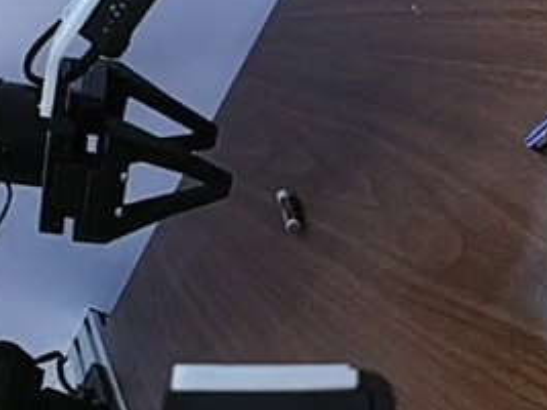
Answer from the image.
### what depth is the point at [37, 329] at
Depth: 78.2 centimeters.

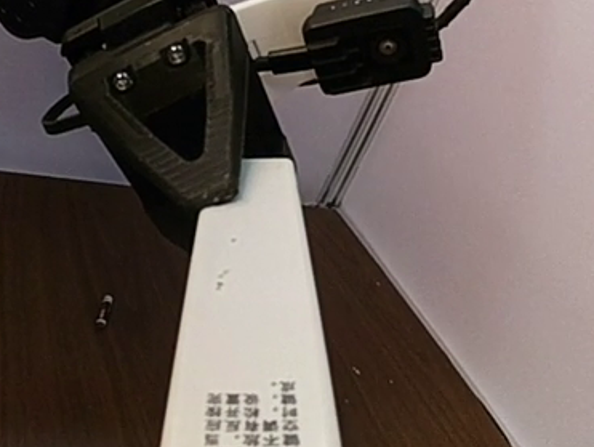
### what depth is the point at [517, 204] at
Depth: 70.9 centimeters.

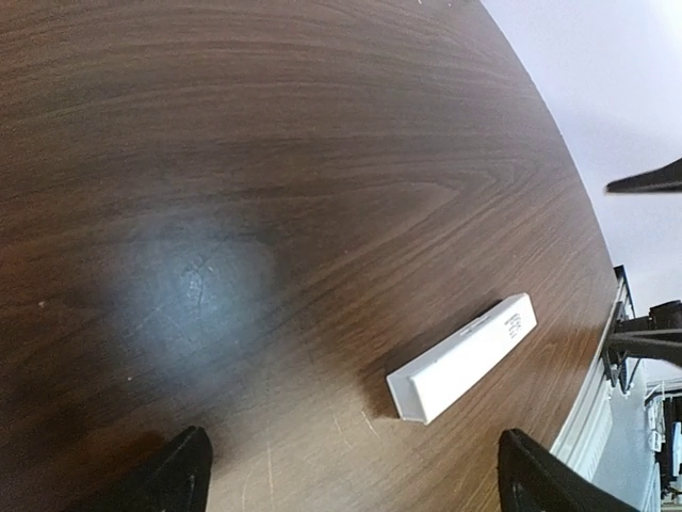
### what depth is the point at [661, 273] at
Depth: 55.7 centimeters.

